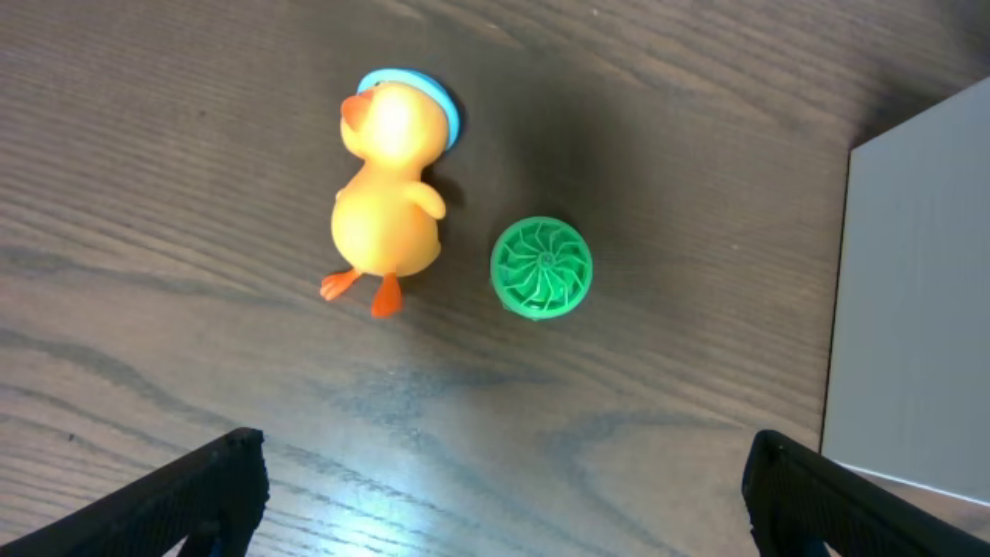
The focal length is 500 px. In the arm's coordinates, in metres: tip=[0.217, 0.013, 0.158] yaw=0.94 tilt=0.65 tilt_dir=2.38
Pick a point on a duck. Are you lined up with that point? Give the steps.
Duck: pixel (399, 121)
Spot straight below the gripper: (464, 405)
Error right in the picture ≈ -0.034 m
Error up in the picture ≈ 0.133 m
Picture right, in the arm's axes = (cos(yaw), sin(yaw)) = (cos(0.94), sin(0.94)) = (0.590, 0.808)
Picture up, in the arm's axes = (-sin(yaw), cos(yaw)) = (-0.808, 0.590)
Move = error right × picture right + error up × picture up = -0.034 × (0.590, 0.808) + 0.133 × (-0.808, 0.590) = (-0.128, 0.051) m
Goal = tip + move = (0.217, 0.013) + (-0.128, 0.051) = (0.089, 0.064) m
Distance to move = √((-0.128)² + 0.051²) = 0.138 m
Lined up (within 0.02 m)? 0.138 ≥ 0.02, so no
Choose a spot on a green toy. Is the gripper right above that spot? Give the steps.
Green toy: pixel (542, 256)
Spot straight below the gripper: (464, 405)
Error right in the picture ≈ 0.037 m
Error up in the picture ≈ 0.074 m
Picture right, in the arm's axes = (cos(yaw), sin(yaw)) = (cos(0.94), sin(0.94)) = (0.590, 0.808)
Picture up, in the arm's axes = (-sin(yaw), cos(yaw)) = (-0.808, 0.590)
Move = error right × picture right + error up × picture up = 0.037 × (0.590, 0.808) + 0.074 × (-0.808, 0.590) = (-0.038, 0.074) m
Goal = tip + move = (0.217, 0.013) + (-0.038, 0.074) = (0.179, 0.087) m
Distance to move = √((-0.038)² + 0.074²) = 0.083 m
Lined up (within 0.02 m)? 0.083 ≥ 0.02, so no
